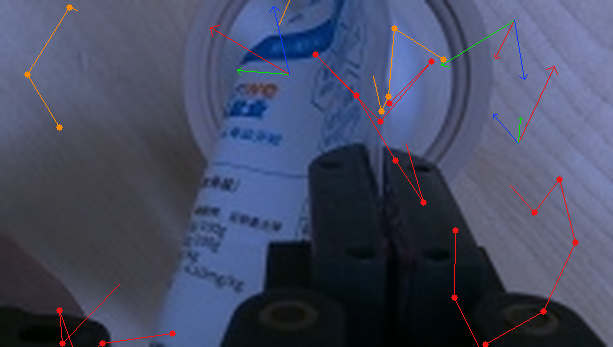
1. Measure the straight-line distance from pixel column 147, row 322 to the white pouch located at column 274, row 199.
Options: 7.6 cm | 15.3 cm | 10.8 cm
15.3 cm
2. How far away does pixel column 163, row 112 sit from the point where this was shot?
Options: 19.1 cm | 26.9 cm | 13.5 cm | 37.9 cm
26.9 cm
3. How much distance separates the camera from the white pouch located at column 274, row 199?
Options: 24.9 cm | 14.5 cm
14.5 cm
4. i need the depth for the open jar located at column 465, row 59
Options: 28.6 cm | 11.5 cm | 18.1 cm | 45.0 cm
18.1 cm
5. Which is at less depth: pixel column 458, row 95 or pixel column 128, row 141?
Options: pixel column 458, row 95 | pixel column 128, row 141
pixel column 458, row 95
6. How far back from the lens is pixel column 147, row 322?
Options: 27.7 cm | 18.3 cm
27.7 cm
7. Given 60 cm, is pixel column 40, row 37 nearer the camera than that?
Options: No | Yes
Yes
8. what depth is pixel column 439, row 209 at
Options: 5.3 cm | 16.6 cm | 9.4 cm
9.4 cm
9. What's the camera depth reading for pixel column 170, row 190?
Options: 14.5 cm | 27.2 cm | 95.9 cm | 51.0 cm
27.2 cm
